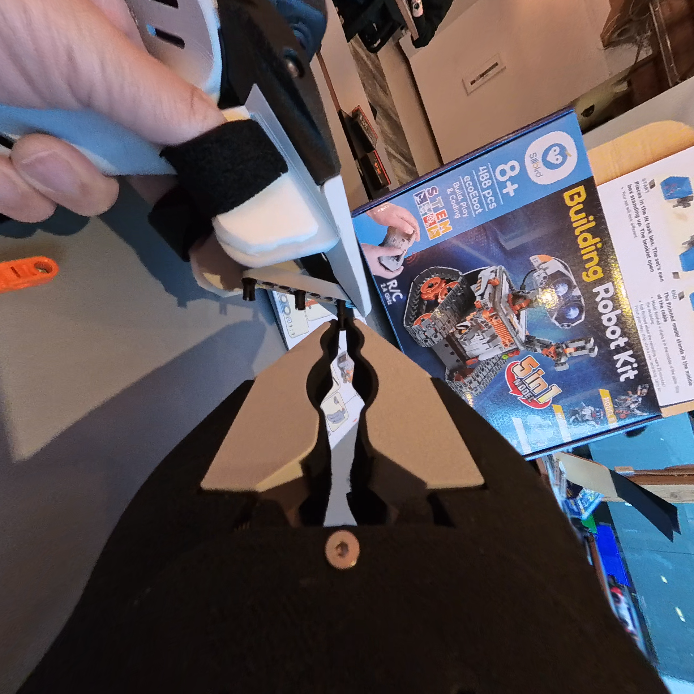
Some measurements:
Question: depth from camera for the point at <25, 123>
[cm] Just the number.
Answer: 8.1

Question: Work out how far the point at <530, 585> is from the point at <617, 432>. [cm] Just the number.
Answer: 37.1

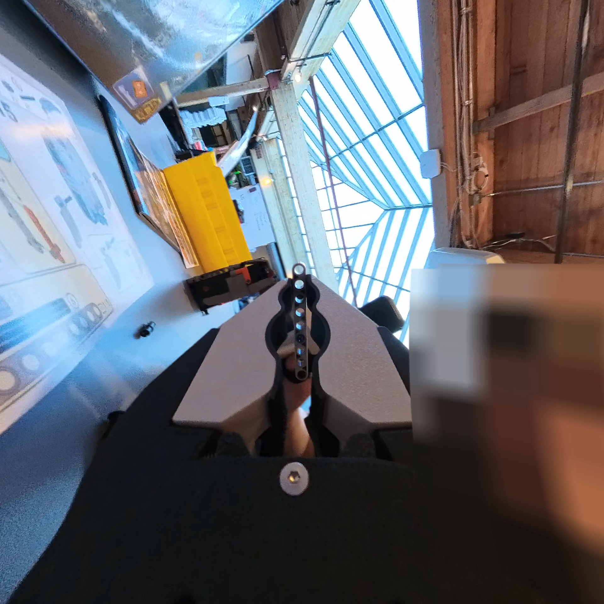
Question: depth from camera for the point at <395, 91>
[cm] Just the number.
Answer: 465.5

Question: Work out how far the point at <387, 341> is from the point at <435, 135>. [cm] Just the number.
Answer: 304.4

